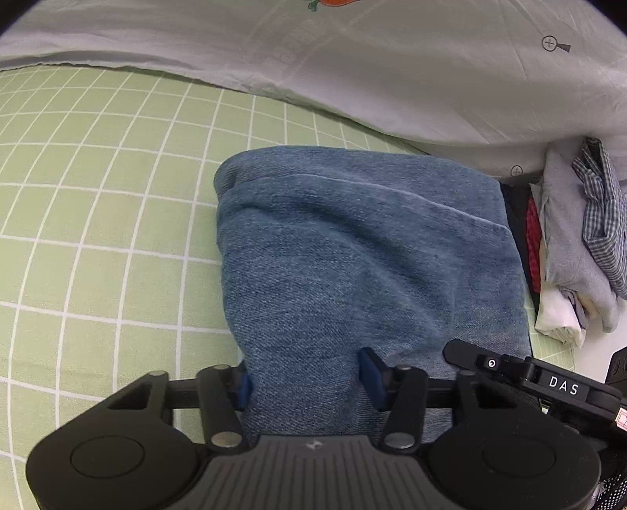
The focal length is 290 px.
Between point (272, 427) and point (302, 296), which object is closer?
point (272, 427)

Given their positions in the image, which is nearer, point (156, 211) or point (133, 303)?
point (133, 303)

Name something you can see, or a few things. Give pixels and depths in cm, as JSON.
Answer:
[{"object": "folded jeans", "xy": [365, 251], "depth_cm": 15.0}, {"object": "white quilt", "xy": [392, 71], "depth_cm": 27.0}, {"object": "green checked bed sheet", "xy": [98, 220], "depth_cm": 15.7}]

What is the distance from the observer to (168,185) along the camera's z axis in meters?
0.191

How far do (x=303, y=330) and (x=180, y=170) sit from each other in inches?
6.50

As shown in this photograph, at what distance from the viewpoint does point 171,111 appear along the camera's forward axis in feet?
0.710

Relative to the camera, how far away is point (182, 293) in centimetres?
17.0

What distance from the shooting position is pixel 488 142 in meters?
0.351

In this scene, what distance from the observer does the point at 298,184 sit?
14.1 centimetres

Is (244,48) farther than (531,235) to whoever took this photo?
No

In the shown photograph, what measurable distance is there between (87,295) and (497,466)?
0.659 feet

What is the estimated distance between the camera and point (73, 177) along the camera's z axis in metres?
0.154

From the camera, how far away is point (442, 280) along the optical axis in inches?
6.24

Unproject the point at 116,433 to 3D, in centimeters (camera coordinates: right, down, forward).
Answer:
(-4.7, 3.6, 5.3)

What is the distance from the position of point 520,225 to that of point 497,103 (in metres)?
0.258

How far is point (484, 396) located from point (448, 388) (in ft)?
0.046

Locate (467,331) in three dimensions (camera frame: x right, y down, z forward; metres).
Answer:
(0.097, 0.028, 0.162)

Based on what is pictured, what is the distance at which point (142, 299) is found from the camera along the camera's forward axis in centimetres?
15.6
